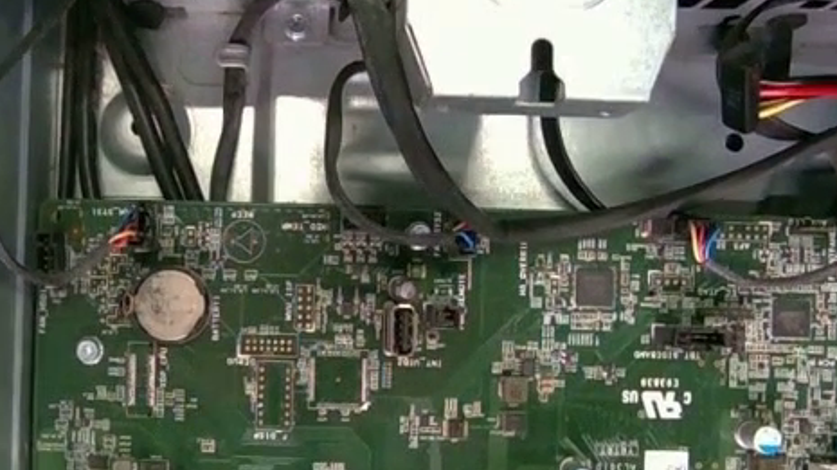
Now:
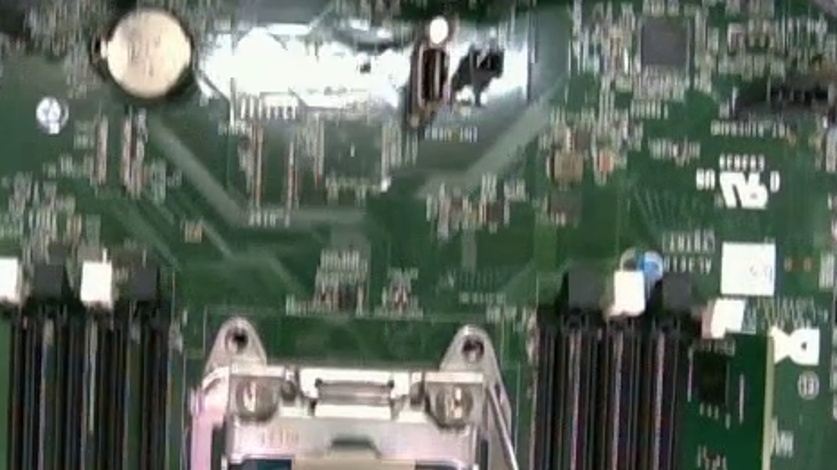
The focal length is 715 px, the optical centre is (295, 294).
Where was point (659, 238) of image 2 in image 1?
[592, 447]
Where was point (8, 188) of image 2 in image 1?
[54, 411]
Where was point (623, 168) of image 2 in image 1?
[562, 388]
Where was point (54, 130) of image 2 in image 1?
[92, 363]
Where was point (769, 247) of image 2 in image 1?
[683, 453]
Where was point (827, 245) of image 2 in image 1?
[730, 451]
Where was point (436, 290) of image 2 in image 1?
out of view
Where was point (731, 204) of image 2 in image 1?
[652, 416]
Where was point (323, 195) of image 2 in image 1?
[314, 415]
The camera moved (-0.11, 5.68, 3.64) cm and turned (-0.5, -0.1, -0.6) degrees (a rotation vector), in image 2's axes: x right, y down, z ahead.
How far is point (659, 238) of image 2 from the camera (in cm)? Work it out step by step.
Match in image 1: (592, 447)
Lens distortion: small
With the camera's turn undone = (592, 447) rotated by (0.5, 0.1, 0.6) degrees = (591, 444)
Parallax in y = 444 - 238 = 206 px
Pixels from centre = 444 - 294 = 150 px
Depth = (focal length * move down - pixels from centre * move ahead) / parallax = (715 * 5.68 - 150 * 3.64) / 206 = (4061.2 - 546) / 206 = 3515.2 / 206 = 17.1 cm
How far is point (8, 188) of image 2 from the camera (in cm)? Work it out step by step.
Match in image 1: (54, 411)
Lens distortion: small
With the camera's turn undone = (54, 411) rotated by (0.5, 0.1, 0.6) degrees = (55, 402)
Parallax in y = 402 - 188 = 214 px
Pixels from centre = 402 - 294 = 108 px
Depth = (focal length * move down - pixels from centre * move ahead) / parallax = (715 * 5.68 - 108 * 3.64) / 214 = (4061.2 - 393.12) / 214 = 3668.08 / 214 = 17.1 cm
